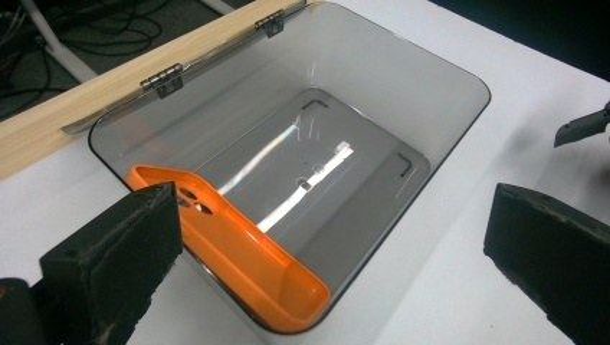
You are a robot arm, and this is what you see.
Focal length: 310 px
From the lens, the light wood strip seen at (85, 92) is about 36 cm away.
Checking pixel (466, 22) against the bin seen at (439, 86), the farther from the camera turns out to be pixel (466, 22).
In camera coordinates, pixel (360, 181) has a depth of 29 cm.
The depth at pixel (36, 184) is 27 cm.
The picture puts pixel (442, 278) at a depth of 25 cm.
